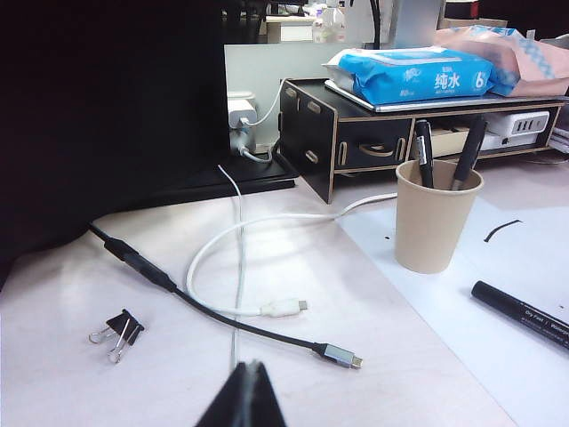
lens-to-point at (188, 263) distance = 15.7 in
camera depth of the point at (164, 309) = 13.5 in
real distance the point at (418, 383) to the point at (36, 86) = 13.6 in
